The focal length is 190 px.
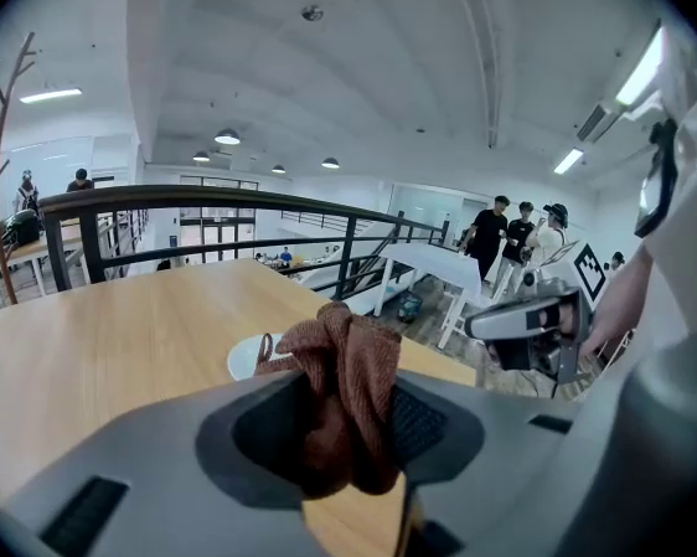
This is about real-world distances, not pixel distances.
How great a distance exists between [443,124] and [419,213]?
2523 millimetres

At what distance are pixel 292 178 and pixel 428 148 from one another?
15.073ft

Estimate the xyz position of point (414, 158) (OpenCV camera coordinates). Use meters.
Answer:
(1.852, -3.287, 4.497)

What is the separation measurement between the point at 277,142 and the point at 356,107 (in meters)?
2.713

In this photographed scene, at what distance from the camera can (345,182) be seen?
18.739 ft

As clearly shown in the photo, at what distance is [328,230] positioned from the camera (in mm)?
6226

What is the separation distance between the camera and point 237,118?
321.2 centimetres

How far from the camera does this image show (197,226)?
4634 mm

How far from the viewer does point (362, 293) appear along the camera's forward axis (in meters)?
2.054

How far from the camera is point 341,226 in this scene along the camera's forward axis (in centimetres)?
603.7

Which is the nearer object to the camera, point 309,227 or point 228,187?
point 228,187

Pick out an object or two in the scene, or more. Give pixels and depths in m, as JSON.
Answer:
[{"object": "bunched brown cloth", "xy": [347, 385], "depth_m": 0.080}]

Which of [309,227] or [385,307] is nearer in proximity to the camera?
[385,307]

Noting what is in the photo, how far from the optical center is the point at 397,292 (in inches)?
93.39

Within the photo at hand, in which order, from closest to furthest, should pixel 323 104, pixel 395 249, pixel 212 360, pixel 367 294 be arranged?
pixel 212 360, pixel 395 249, pixel 367 294, pixel 323 104

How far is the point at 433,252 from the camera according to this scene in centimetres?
176.4

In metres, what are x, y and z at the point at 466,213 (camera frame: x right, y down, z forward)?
(3.290, -1.771, 4.603)

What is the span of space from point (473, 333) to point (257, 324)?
0.343 meters
